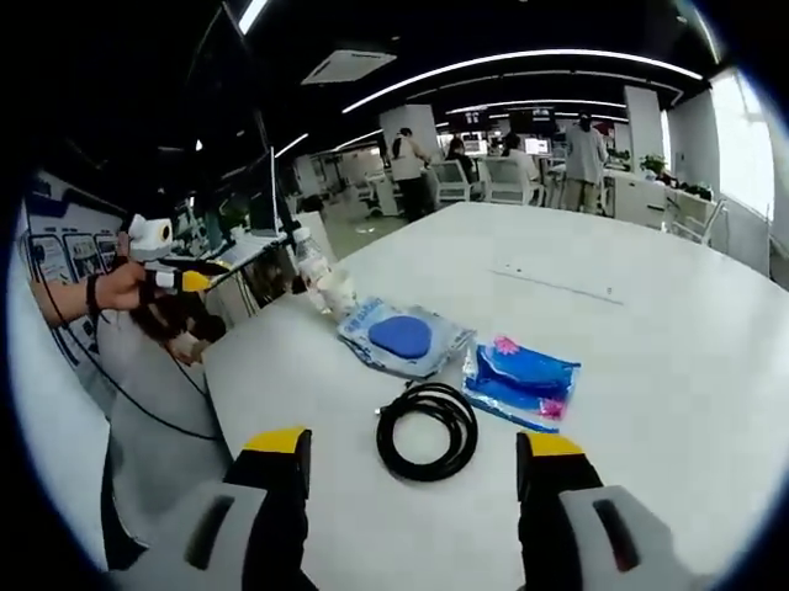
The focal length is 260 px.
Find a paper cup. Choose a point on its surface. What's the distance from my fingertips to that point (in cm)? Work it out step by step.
Where the fingertips would meet: at (428, 415), depth ≈ 12.8 cm
Paper cup: at (343, 292), depth ≈ 43.8 cm
Forward = object depth − fingertip depth = 43.8 − 12.8 = 31.0 cm
Right of the fingertips ≈ -12.1 cm
Down from the fingertips ≈ -8.4 cm
Distance = √(forward² + right² + down²) = √(31.0² + (-12.1)² + (-8.4)²) = 34.3 cm
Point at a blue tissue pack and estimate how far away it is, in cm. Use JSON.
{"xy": [522, 384], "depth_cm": 27.0}
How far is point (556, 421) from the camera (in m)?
0.230
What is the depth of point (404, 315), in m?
0.440
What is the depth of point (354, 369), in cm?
37.1
